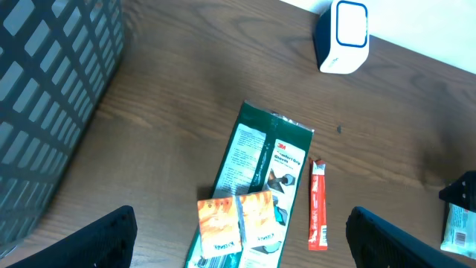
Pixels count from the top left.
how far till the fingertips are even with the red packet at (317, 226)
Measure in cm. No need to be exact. 22
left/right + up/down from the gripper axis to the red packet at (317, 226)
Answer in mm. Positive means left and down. -129, 239
